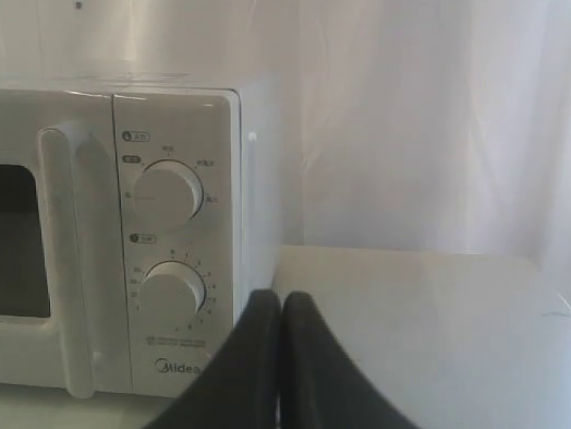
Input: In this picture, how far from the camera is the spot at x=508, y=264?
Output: 694 millimetres
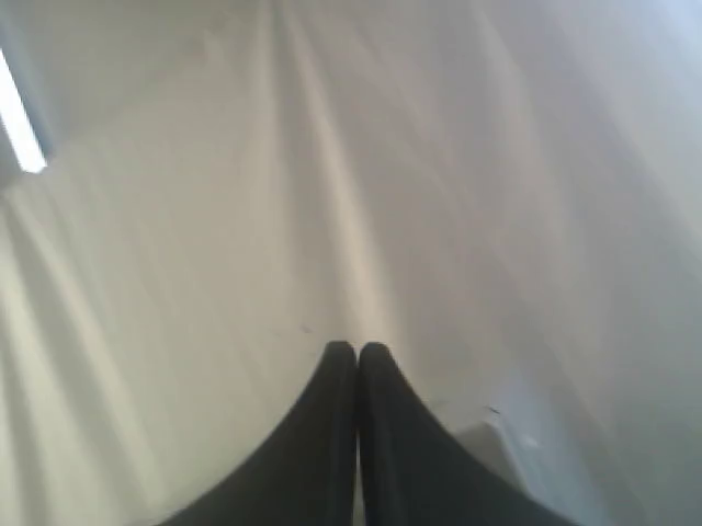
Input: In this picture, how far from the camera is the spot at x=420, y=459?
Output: 74 millimetres
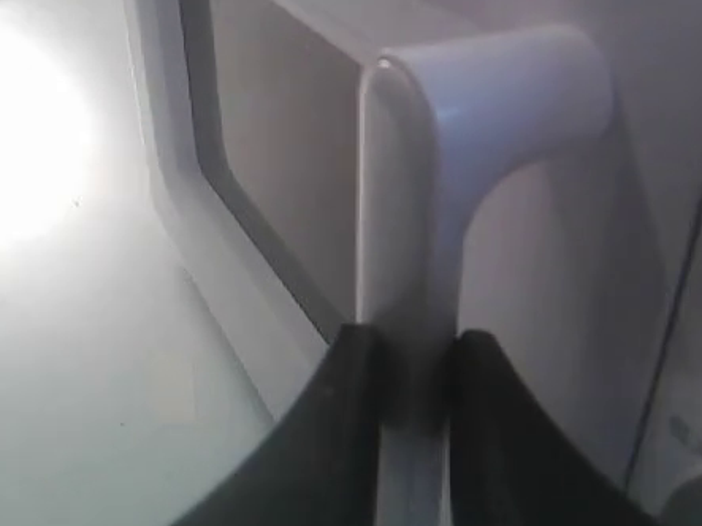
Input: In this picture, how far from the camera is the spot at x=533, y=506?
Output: 75 millimetres
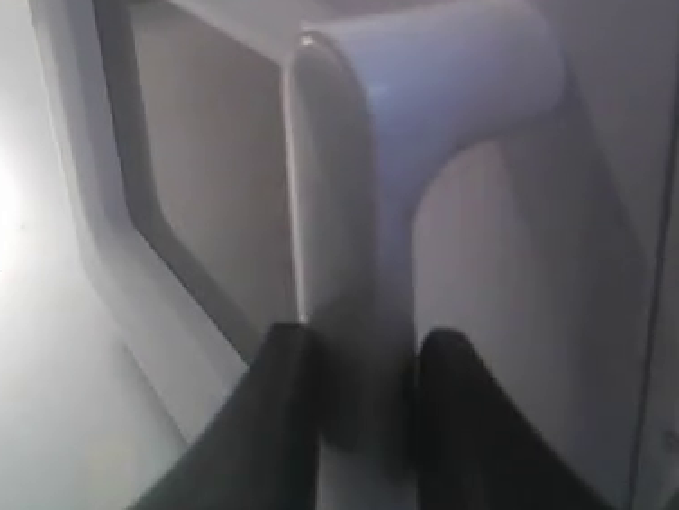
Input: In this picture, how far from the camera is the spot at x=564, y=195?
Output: 107 millimetres
